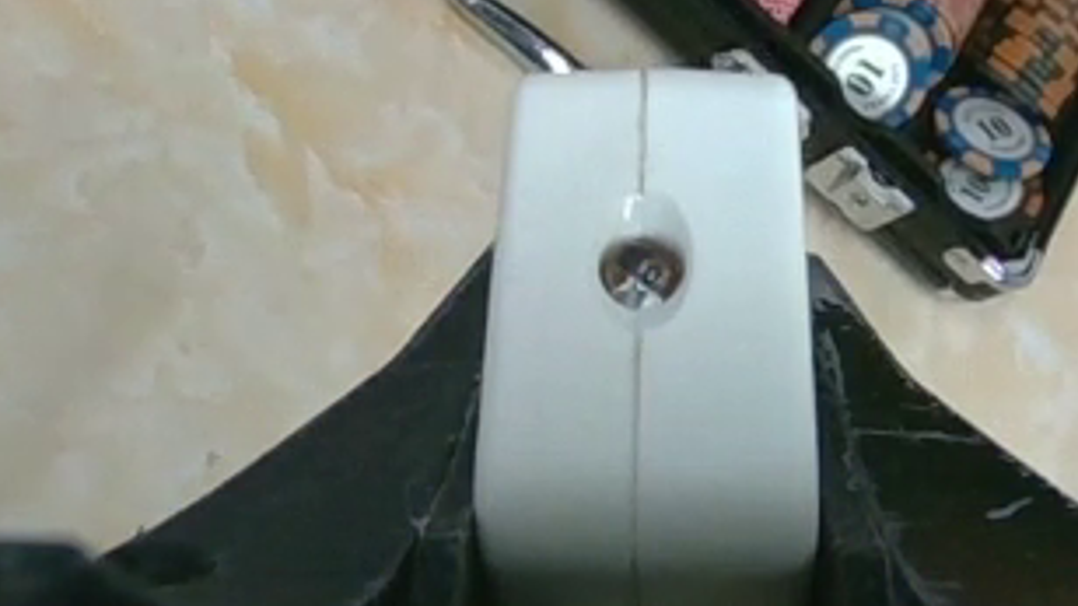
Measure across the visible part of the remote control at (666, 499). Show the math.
Actual size ≈ 2.0 cm
Endpoints: (474, 499), (817, 499)
Apparent size = 817 − 474 = 343 px
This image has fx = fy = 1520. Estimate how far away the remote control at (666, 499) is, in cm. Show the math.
Depth = focal length × actual size / apparent size = 1520 × 2.0 / 343 = 8.9 cm
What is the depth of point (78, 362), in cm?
36.3
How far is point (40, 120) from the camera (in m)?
0.377
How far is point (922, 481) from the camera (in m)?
0.088
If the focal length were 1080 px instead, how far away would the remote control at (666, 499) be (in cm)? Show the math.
Depth = focal length × actual size / apparent size = 1080 × 2.0 / 343 = 6.3 cm
